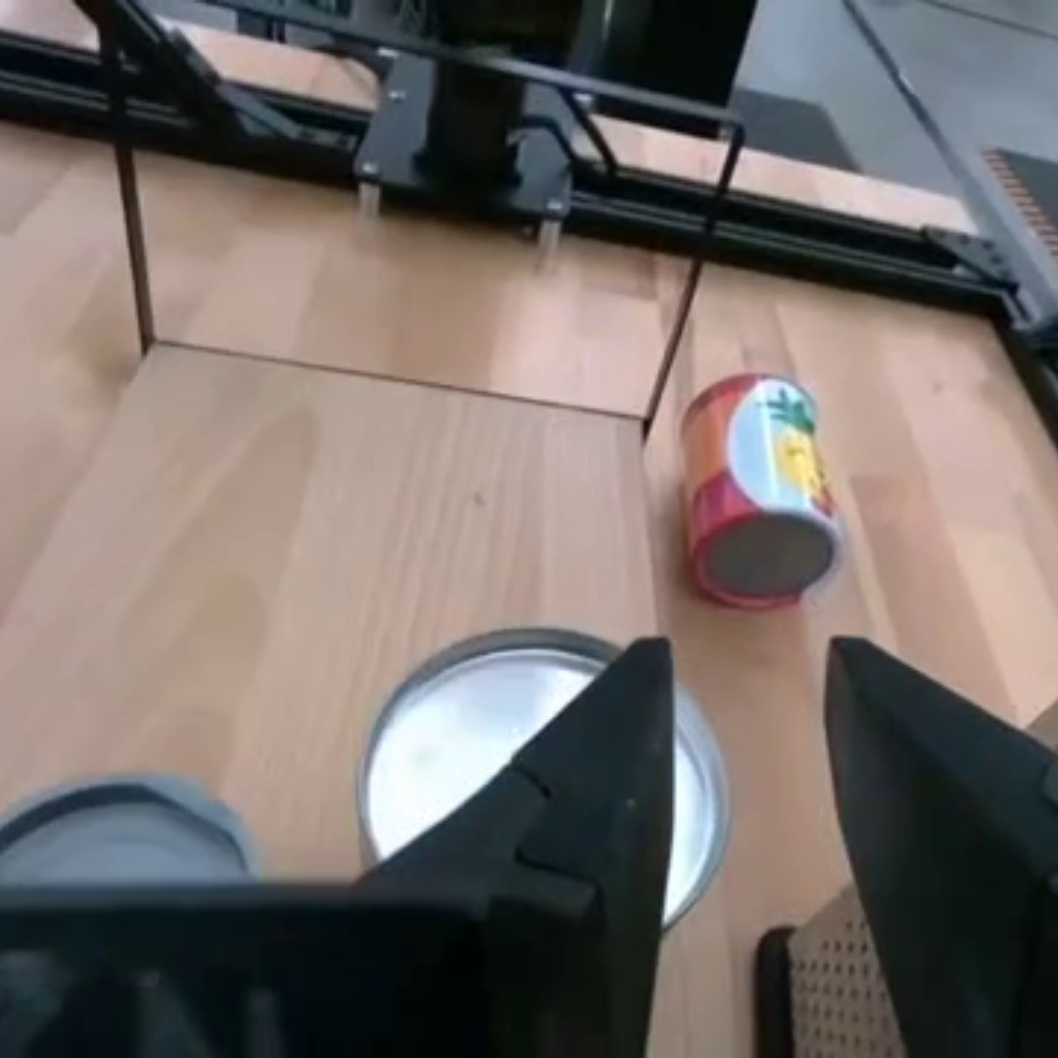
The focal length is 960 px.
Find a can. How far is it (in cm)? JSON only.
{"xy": [765, 524], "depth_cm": 37.7}
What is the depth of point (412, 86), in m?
0.633
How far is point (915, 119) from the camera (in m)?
3.488
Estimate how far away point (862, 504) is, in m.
0.486
